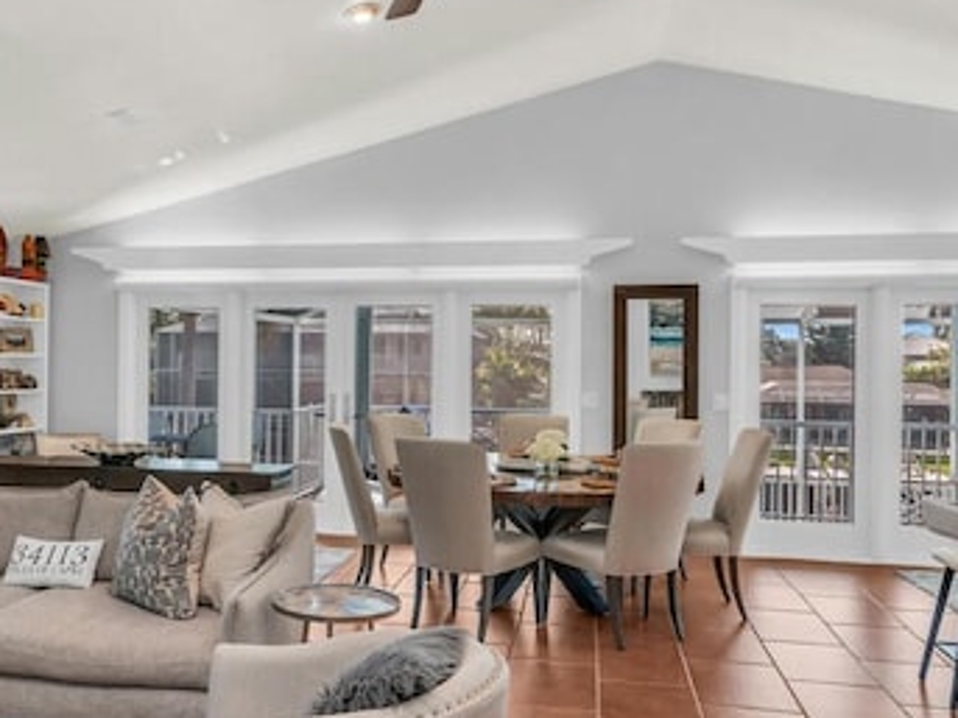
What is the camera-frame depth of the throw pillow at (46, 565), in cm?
378.9
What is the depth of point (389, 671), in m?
1.976
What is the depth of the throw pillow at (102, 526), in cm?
393.9
